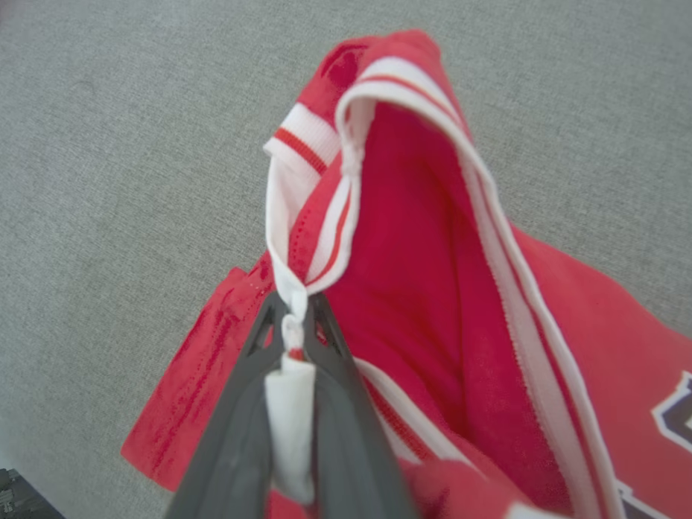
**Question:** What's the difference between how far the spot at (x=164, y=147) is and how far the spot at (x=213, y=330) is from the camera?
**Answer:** about 1.3 in

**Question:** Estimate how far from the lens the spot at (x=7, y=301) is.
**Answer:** about 7.3 in

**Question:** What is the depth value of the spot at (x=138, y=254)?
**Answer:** about 7.0 in

